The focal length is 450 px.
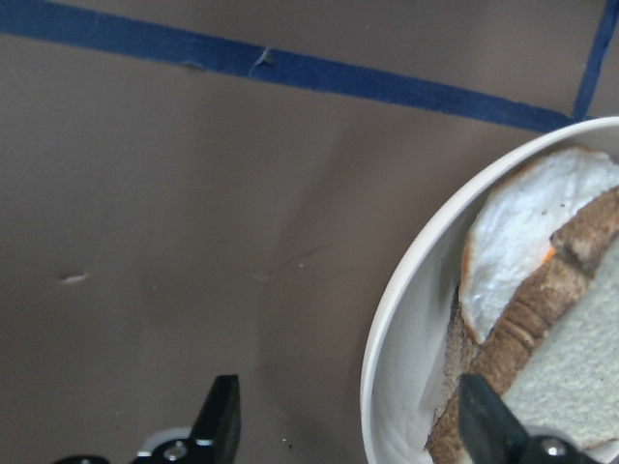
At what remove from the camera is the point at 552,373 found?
170 millimetres

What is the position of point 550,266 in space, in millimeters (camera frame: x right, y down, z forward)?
(80, 11, 149)

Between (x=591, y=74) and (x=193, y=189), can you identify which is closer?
(x=193, y=189)

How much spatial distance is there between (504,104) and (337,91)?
7.1 centimetres

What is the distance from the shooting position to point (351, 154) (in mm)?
159

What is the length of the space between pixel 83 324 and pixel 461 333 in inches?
5.60

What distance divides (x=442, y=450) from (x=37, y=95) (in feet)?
0.67

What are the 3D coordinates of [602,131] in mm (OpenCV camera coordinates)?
(106, -37, 164)

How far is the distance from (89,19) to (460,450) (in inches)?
8.38

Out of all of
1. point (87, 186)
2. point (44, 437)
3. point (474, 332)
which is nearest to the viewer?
point (87, 186)

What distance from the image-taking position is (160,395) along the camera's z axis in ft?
0.54

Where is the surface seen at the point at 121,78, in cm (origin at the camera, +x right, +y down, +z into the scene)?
(-5.4, -4.4, 12.7)

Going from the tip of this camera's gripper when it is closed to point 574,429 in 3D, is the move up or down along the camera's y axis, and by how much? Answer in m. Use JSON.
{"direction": "down", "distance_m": 0.031}

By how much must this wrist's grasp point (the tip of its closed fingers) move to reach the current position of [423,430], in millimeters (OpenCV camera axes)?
(39, 34, 47)

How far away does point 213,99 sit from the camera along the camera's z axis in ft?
0.45

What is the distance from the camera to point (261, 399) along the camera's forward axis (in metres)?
0.18

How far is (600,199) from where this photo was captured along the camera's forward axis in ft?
0.48

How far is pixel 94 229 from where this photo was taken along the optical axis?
0.14 meters

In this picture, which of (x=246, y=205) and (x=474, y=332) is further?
(x=474, y=332)

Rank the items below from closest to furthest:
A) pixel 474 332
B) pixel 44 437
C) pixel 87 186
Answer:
1. pixel 87 186
2. pixel 44 437
3. pixel 474 332

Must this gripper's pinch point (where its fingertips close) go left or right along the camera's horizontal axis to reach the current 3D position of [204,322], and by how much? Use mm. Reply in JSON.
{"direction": "left", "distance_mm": 51}

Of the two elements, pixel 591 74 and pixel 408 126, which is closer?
pixel 408 126

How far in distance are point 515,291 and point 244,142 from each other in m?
0.11

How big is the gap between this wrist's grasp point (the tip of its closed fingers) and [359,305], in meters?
0.04

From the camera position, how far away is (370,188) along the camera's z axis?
0.543ft

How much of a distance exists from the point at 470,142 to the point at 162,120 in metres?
0.11

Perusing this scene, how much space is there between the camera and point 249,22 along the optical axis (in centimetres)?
13.3
